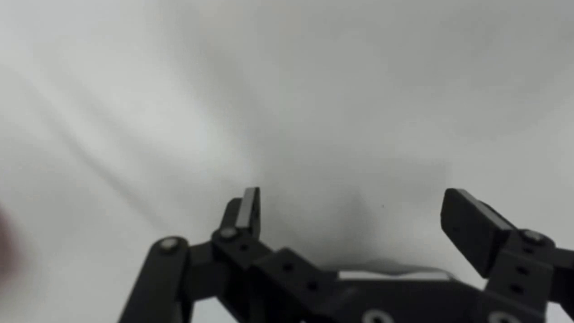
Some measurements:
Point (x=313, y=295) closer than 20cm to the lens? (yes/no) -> yes
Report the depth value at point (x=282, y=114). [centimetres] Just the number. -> 19.2
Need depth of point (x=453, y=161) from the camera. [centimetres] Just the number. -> 20.9
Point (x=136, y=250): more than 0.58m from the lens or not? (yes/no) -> no
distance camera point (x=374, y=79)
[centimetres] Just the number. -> 18.4
